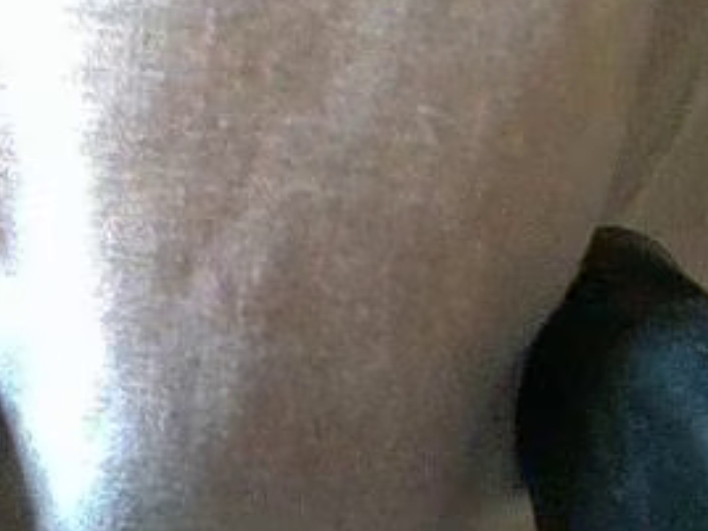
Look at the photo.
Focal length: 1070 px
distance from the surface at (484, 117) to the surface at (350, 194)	9 mm
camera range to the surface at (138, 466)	70 mm
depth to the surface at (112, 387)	68 mm
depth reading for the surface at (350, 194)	65 mm
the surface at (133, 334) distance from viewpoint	67 mm
